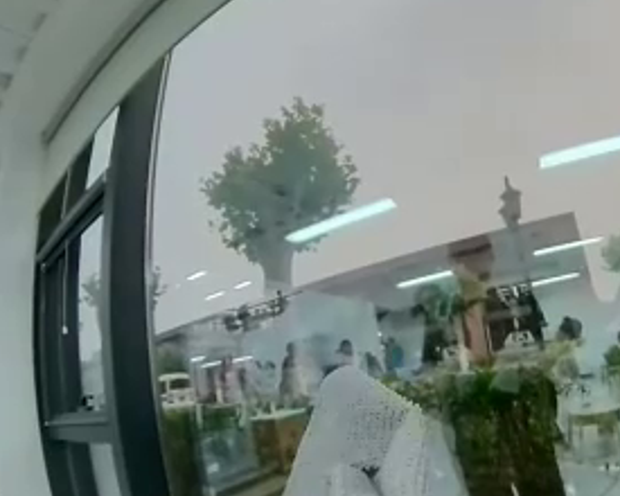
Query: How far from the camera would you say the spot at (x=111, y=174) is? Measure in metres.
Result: 1.067 metres
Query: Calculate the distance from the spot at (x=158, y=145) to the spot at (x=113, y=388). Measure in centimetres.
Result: 83.4 centimetres
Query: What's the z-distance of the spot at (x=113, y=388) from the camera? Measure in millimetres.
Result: 826 millimetres
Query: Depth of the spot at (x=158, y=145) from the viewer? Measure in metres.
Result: 1.246 metres
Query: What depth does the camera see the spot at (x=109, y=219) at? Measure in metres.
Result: 1.002 metres
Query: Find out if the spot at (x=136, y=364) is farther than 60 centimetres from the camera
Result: yes
